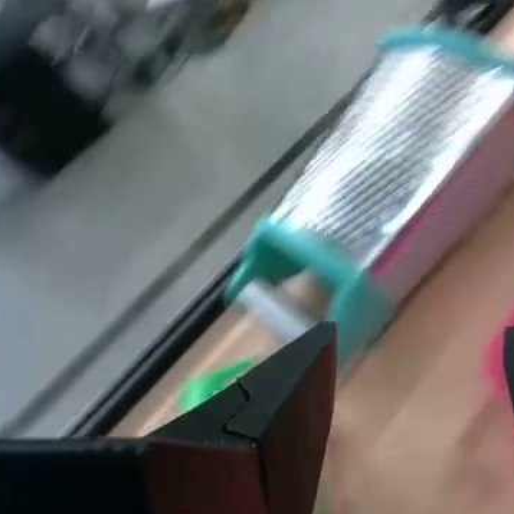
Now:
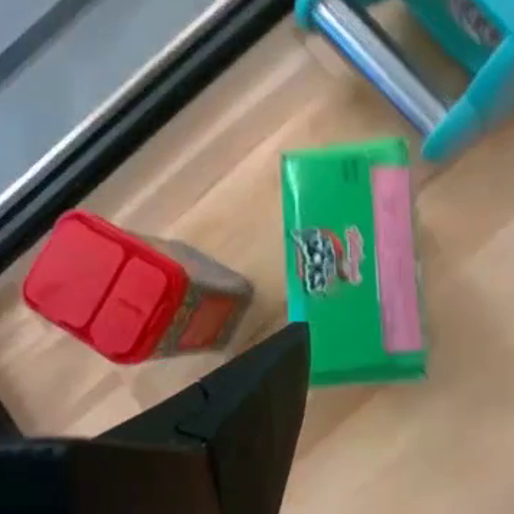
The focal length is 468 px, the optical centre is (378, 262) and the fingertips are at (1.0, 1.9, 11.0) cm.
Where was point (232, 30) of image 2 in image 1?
[196, 315]
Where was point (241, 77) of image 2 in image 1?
[210, 339]
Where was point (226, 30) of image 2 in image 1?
[193, 314]
